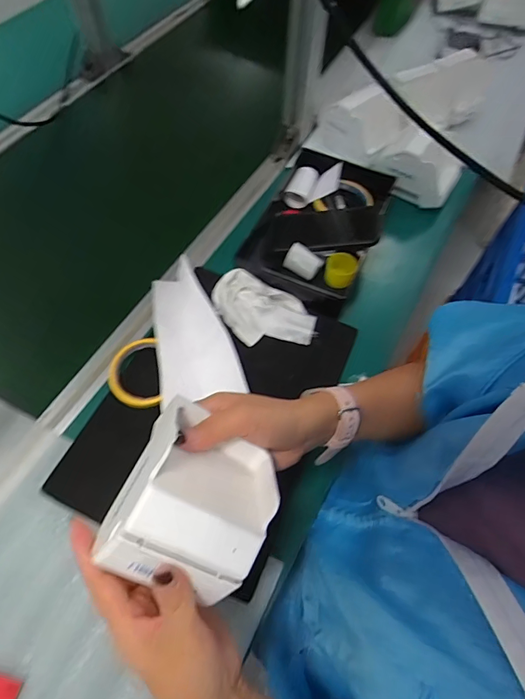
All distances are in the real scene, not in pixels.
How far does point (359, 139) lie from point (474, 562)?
26.45 inches

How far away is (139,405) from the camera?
491 millimetres

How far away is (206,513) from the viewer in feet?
0.854

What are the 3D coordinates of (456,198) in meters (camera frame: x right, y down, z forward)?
(0.312, -0.242, 0.664)

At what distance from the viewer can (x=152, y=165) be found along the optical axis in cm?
123.1

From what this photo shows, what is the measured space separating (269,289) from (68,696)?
0.475 metres

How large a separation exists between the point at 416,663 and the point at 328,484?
0.792 feet

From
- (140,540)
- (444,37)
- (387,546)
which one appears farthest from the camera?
(444,37)

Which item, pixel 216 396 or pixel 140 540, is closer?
pixel 140 540

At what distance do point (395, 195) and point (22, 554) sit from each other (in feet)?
2.322

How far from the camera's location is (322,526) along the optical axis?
0.456 metres

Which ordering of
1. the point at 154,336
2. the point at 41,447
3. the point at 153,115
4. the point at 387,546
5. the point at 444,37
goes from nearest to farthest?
the point at 387,546 < the point at 41,447 < the point at 154,336 < the point at 444,37 < the point at 153,115

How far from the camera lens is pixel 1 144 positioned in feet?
2.380

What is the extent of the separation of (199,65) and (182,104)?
0.452ft

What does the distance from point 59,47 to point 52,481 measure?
0.829 meters

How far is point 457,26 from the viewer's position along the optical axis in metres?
1.001

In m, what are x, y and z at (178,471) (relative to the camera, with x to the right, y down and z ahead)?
(-0.056, 0.081, 0.274)

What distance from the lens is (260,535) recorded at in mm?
275

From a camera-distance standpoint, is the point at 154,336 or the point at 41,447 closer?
the point at 41,447

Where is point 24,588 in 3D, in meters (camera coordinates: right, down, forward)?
(-0.237, 0.238, 0.410)

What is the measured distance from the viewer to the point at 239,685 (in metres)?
0.281

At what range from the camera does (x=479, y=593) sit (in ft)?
0.705

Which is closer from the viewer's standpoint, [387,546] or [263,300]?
[387,546]
